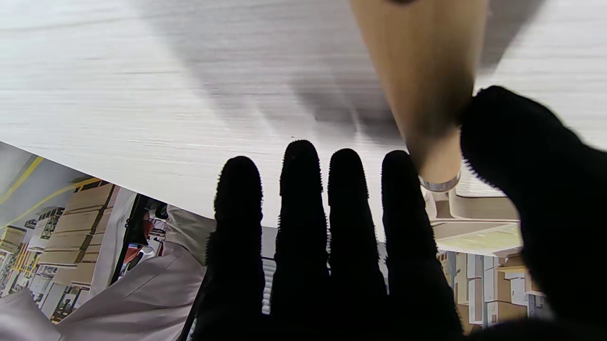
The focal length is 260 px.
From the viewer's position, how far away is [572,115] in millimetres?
114

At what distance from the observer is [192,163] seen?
23.4 cm

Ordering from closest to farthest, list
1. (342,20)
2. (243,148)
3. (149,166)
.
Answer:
(342,20), (243,148), (149,166)

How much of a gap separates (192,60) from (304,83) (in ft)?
0.155

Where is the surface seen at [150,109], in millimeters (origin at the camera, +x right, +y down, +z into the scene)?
(-92, -35, 149)

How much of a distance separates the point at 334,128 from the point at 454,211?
0.437ft

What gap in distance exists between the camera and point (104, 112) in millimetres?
159

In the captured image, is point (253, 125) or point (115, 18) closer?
point (115, 18)

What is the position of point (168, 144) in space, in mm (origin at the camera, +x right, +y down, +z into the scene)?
(-108, -19, 198)

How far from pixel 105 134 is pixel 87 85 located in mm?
72

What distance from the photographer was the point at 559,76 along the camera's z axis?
9.4 cm

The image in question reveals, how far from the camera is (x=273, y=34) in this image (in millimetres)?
91

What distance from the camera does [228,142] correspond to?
0.182 m

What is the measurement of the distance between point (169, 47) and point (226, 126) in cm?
6.1

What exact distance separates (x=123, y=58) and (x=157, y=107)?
38 millimetres

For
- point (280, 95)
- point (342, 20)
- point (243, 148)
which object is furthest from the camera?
point (243, 148)

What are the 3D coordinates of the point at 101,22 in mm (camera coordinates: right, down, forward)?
(-76, -54, 93)

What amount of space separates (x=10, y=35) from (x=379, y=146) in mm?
182

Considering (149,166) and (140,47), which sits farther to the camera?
(149,166)

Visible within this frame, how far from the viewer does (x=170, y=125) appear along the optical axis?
0.544 ft

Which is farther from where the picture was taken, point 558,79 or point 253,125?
point 253,125

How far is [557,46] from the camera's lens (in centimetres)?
8.2

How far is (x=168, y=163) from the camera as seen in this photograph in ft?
0.792
